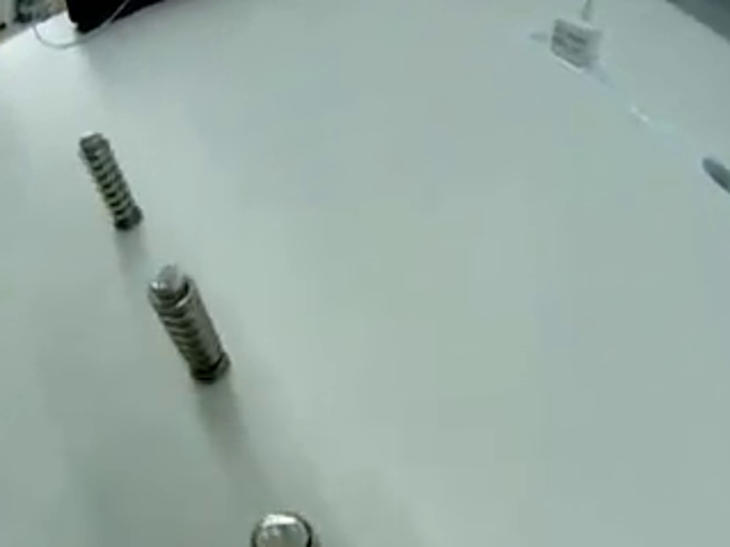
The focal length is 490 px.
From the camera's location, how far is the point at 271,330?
0.194 meters

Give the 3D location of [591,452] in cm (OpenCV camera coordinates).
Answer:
(9.2, 6.5, 16.6)

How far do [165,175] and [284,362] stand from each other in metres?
0.146

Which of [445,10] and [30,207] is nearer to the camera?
[30,207]

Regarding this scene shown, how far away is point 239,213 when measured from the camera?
9.37 inches

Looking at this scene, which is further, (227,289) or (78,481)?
(227,289)

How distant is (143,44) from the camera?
39.8 cm

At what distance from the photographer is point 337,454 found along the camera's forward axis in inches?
6.39

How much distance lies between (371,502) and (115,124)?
0.300m

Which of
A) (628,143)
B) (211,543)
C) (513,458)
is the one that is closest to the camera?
(211,543)

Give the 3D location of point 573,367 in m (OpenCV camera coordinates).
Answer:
(0.090, 0.036, 0.189)

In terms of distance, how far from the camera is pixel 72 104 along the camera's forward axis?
33.2cm

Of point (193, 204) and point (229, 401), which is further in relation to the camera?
point (193, 204)

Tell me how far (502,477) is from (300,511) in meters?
0.074

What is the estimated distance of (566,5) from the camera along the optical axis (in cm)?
51.1

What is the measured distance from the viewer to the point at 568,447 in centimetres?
16.7

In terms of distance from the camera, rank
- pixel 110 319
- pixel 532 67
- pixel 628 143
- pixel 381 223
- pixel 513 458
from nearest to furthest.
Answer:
pixel 513 458
pixel 110 319
pixel 381 223
pixel 628 143
pixel 532 67

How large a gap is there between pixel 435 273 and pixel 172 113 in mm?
216

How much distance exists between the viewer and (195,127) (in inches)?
11.48

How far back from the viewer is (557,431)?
6.73 inches

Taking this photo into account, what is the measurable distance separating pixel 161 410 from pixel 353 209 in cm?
13.3

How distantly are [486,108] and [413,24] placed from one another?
6.16 inches

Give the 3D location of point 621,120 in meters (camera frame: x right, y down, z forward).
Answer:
(0.201, -0.127, 0.326)
